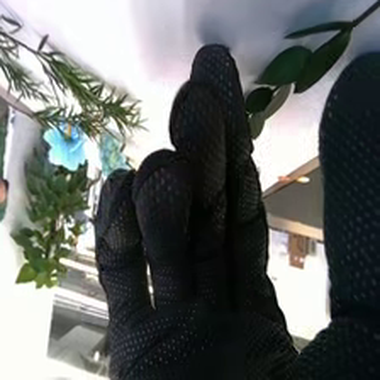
| depth reading for the oval-leaved sprig seen at x=285, y=66 (inches) | 4 |
| depth to the surface at x=56, y=230 (inches) | 107 |
| d_depth(the surface at x=77, y=66, the surface at x=114, y=46) (inches) | 1 |
| deeper object, the surface at x=41, y=238 vs the surface at x=299, y=46 | surface at x=41, y=238 |
| distance camera to the surface at x=326, y=58 (inches) | 3 |
| the surface at x=33, y=214 depth (inches) | 99 |
